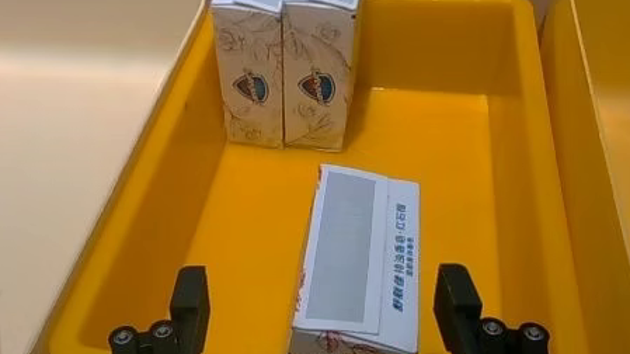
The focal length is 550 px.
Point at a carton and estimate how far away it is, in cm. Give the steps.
Position in the image: (352, 337)
Edges: (301, 270), (417, 289)
Apparent span = √((417 − 301)² + (289 − 270)²) = 118 px
True span ≈ 3.5 cm
Depth = focal length × true span / apparent span = 550 × 3.5 / 118 = 16.3 cm
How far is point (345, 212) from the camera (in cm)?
17.5
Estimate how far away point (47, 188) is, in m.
0.337
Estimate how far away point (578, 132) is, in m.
0.198
